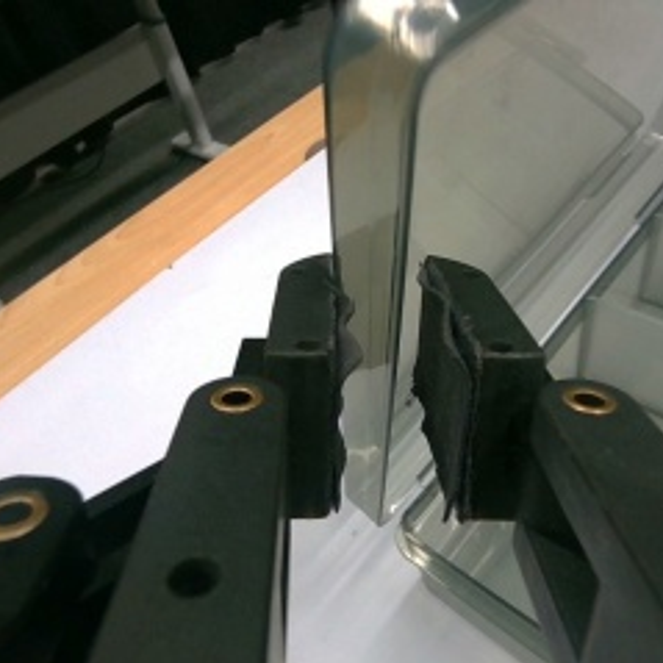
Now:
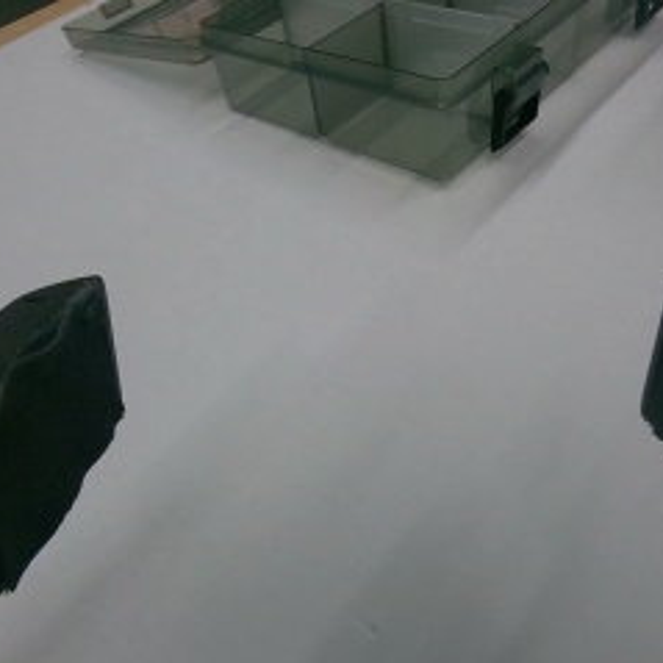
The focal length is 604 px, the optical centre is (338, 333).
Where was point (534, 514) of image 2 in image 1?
out of view
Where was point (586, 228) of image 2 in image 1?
out of view
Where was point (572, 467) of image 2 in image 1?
out of view
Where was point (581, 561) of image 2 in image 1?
out of view
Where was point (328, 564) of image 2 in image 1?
out of view
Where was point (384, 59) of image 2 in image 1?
out of view
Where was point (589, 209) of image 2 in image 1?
out of view
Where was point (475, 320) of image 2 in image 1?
out of view
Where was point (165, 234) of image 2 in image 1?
out of view
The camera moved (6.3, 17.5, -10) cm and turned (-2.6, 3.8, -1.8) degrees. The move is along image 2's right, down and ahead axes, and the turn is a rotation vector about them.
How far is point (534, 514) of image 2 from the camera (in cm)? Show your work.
Same point in image 1: out of view, so can't triangulate
Estimated depth ≈ 14.2 cm
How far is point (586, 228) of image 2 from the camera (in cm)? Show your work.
Same point in image 1: out of view, so can't triangulate
Estimated depth ≈ 20.4 cm
